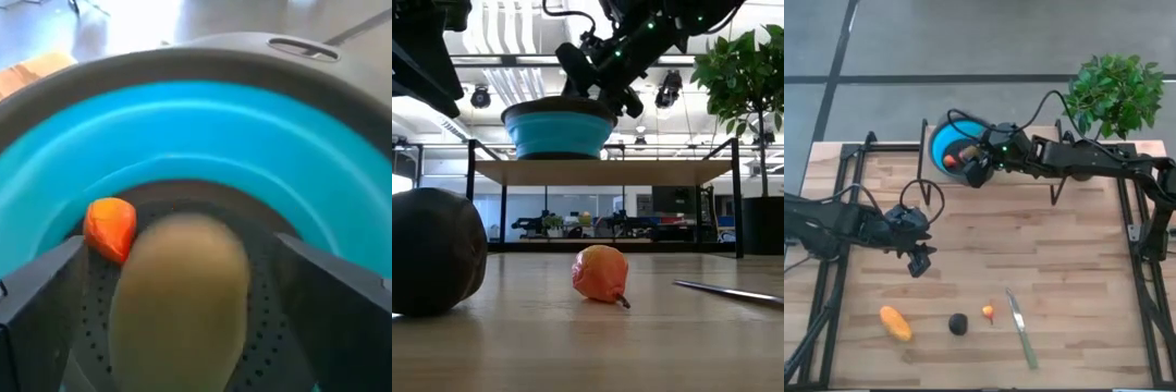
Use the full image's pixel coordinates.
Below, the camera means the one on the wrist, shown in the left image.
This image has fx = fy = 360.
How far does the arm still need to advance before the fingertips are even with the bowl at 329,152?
68 mm.

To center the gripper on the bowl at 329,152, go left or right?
Right.

